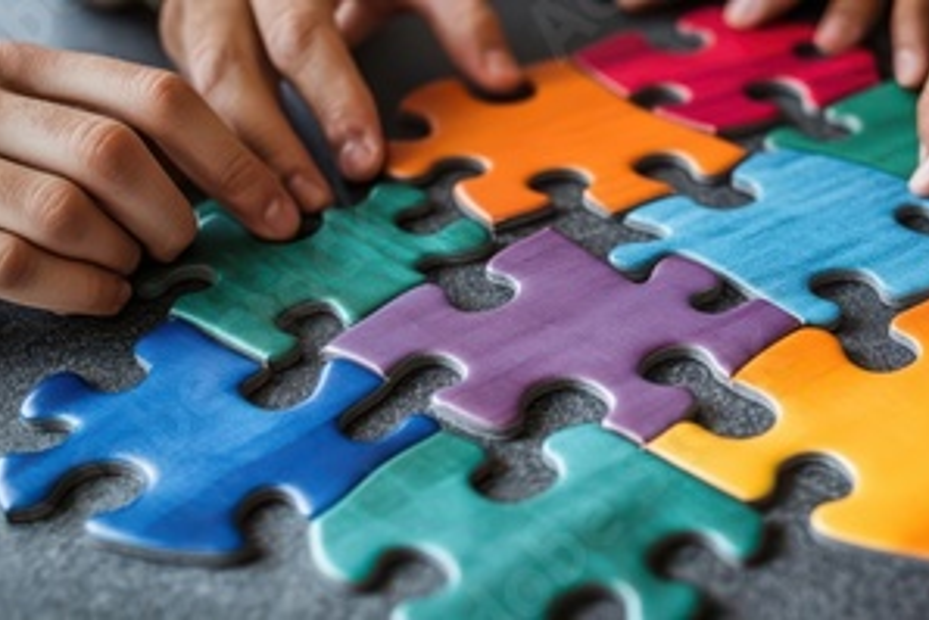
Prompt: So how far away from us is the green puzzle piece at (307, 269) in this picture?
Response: about 492 mm

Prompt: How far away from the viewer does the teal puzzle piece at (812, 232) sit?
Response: about 495 mm

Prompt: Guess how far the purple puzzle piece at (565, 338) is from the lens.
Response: about 462 mm

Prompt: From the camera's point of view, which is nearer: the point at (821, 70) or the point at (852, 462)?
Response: the point at (852, 462)

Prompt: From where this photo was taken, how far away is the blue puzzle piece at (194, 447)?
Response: about 438 mm

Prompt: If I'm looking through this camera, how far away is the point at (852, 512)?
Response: about 418 mm

